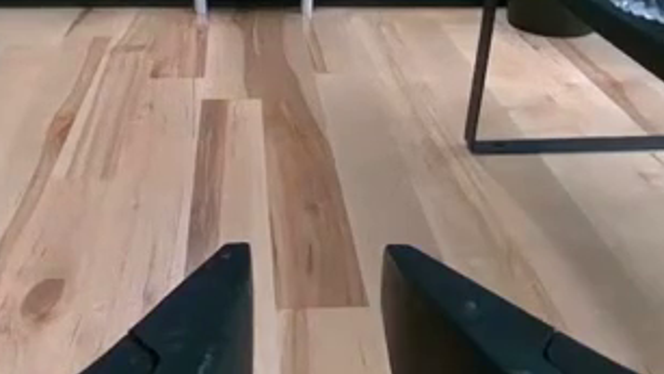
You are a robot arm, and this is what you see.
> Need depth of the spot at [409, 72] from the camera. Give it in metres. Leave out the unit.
0.589
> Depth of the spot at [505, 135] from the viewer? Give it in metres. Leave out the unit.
0.499
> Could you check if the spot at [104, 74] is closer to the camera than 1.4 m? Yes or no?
Yes.
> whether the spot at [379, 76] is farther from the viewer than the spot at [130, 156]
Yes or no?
Yes.
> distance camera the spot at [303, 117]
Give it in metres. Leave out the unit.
0.508
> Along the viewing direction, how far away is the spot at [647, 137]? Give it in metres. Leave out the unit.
0.511
